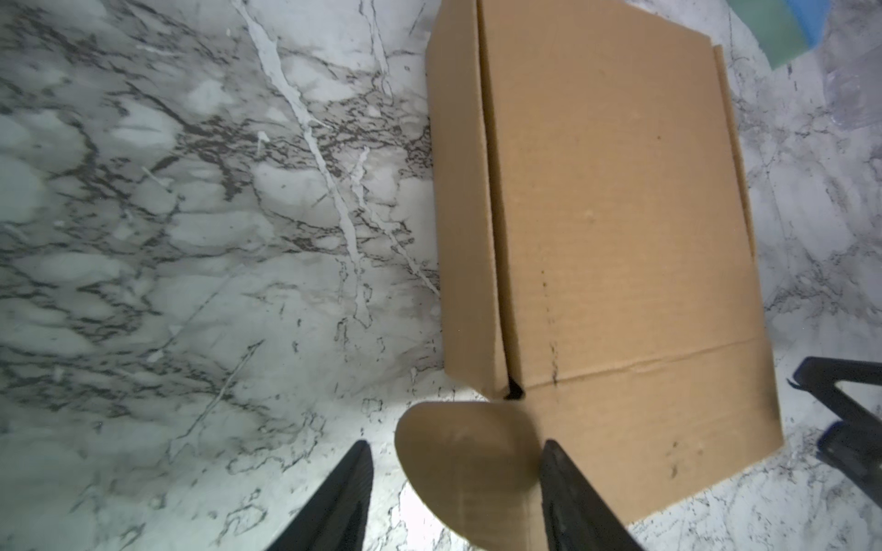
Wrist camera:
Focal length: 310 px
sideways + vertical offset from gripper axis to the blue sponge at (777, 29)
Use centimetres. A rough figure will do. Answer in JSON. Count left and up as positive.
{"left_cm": -29, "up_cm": 15}
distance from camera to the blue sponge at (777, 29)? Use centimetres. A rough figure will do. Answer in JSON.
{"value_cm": 27}
